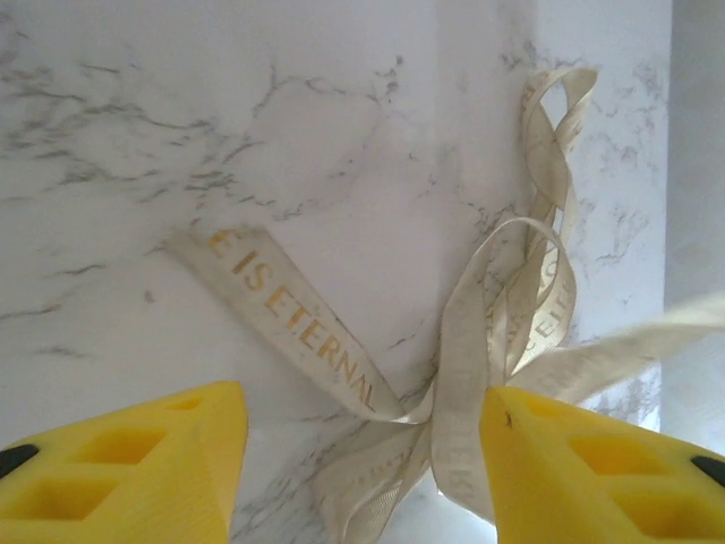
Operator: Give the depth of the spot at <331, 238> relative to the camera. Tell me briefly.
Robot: Looking through the camera, the spot at <331, 238> is about 15.6 cm away.
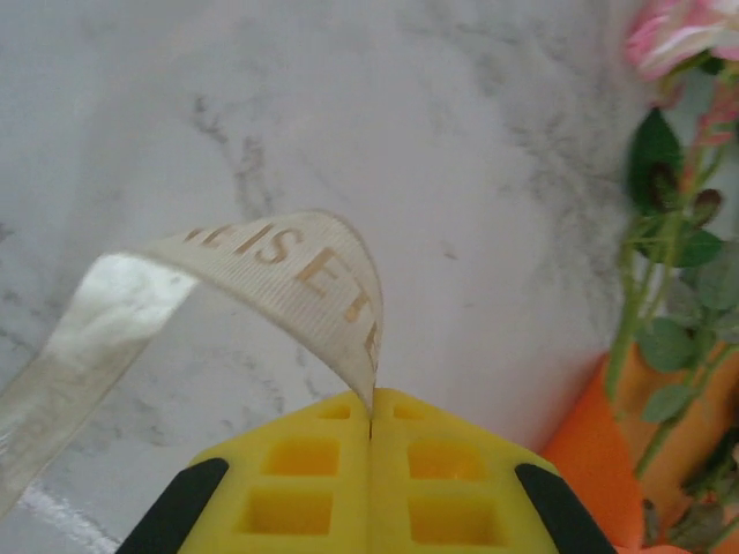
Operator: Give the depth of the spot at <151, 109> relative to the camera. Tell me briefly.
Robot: Looking through the camera, the spot at <151, 109> is about 13.7 cm away.
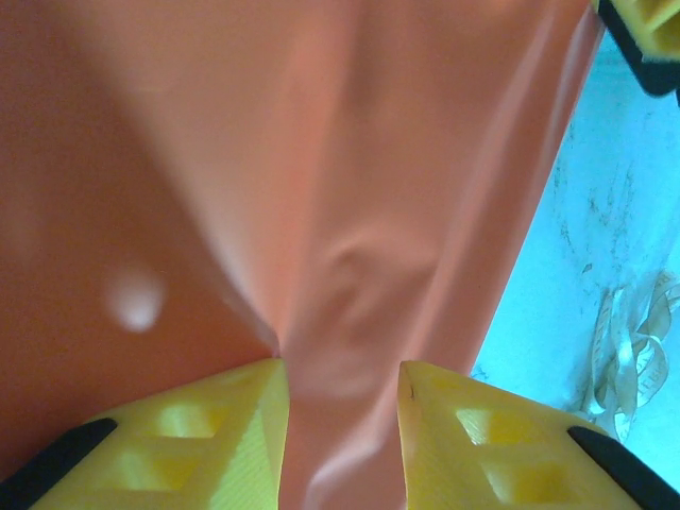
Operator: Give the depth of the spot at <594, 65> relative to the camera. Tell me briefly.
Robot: Looking through the camera, the spot at <594, 65> is about 15.5 cm away.
